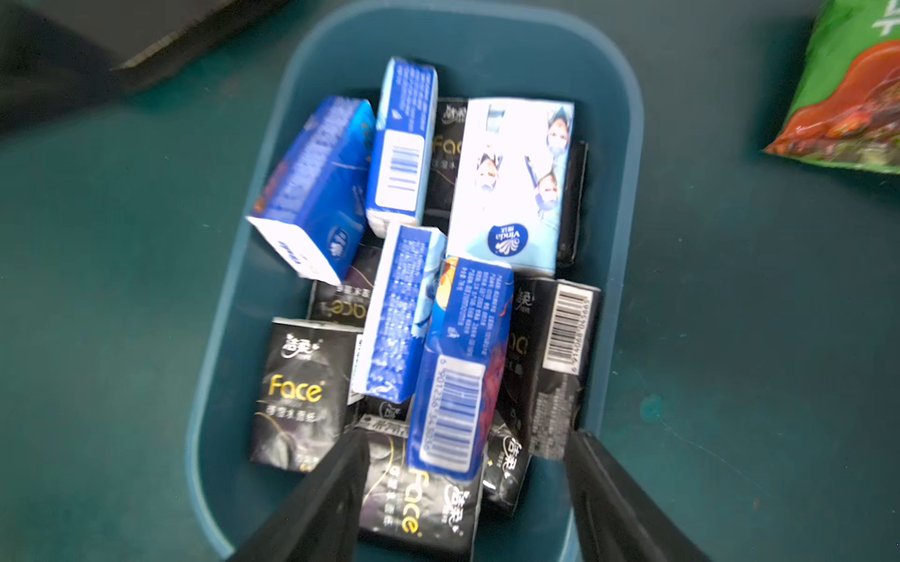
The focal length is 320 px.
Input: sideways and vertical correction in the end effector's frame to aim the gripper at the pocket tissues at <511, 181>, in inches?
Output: The sideways and vertical offset from the gripper's axis to the pocket tissues at <511, 181> is 1.0 inches to the right and 2.3 inches up.
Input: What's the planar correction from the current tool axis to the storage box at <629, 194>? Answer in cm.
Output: The sideways and vertical offset from the gripper's axis to the storage box at <629, 194> is 7.1 centimetres to the right and 5.8 centimetres up.
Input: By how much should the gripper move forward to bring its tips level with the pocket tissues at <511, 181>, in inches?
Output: I'd say 3.5 inches.
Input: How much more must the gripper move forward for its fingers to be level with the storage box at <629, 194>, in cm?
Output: Roughly 6.8 centimetres ahead of the tips.
